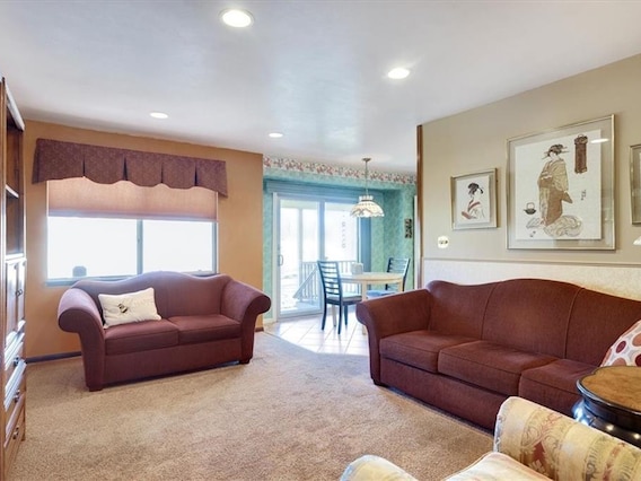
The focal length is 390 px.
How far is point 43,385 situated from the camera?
10.9 feet

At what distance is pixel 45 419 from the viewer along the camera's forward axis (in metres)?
2.70

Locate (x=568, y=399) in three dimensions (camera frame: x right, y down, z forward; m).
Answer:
(1.32, 0.85, 2.13)

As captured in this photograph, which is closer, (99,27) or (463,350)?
(99,27)

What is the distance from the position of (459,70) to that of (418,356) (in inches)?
81.7

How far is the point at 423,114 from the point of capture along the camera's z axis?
379cm

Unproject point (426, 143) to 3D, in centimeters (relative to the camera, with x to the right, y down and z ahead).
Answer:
(109, -100, 408)

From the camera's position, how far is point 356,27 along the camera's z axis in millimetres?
2217

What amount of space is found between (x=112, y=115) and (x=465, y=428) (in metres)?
4.01

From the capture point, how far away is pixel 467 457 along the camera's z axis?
2.24m

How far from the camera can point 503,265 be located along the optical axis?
337 centimetres

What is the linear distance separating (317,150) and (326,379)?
10.0ft

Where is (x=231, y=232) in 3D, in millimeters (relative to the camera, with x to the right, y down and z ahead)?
(-1155, -111, 5131)

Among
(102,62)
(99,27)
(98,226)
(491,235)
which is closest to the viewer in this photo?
(99,27)

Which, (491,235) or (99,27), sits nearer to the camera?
(99,27)

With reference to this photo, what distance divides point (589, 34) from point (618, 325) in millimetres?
1743

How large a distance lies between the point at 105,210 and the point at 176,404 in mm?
2442

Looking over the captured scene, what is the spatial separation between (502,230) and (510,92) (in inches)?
44.6

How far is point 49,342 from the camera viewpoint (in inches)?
158

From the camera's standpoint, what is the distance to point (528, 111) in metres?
3.20

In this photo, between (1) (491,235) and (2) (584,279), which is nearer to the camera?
(2) (584,279)

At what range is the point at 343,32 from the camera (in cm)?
227

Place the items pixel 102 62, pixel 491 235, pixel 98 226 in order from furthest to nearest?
pixel 98 226
pixel 491 235
pixel 102 62
